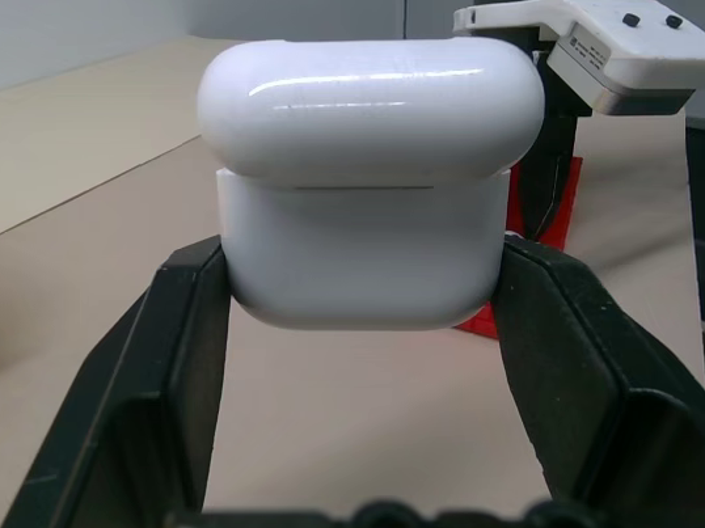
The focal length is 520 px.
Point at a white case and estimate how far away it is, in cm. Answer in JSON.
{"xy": [366, 184], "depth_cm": 7.6}
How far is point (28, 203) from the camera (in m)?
0.366
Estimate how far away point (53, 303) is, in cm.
26.2
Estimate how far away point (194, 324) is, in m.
0.070
